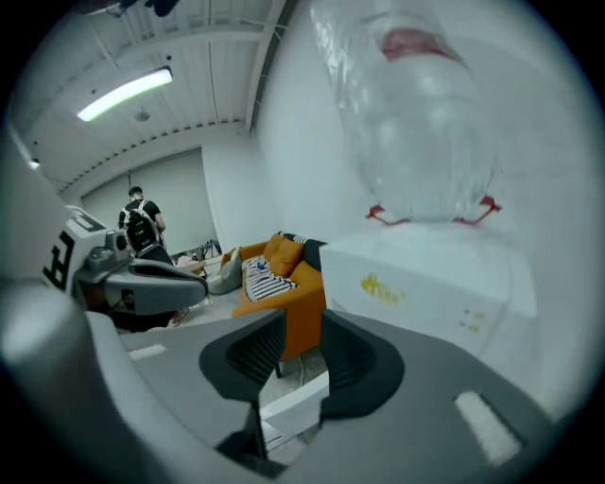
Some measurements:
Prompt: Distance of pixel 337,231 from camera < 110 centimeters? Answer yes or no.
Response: yes

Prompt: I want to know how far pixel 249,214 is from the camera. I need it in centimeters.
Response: 245.2 centimeters

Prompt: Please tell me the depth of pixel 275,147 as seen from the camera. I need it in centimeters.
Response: 144.7 centimeters

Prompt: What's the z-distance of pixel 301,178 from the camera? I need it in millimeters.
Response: 1099 millimeters

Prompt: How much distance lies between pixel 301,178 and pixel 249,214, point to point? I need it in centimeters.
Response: 166.5 centimeters

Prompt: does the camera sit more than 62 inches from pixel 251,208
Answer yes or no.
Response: yes

